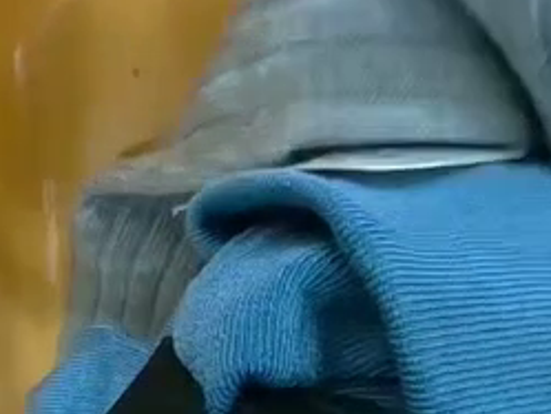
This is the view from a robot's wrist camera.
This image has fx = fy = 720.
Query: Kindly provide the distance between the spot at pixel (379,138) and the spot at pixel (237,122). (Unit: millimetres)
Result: 25 millimetres
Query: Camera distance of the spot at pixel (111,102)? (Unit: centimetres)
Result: 17.1 centimetres
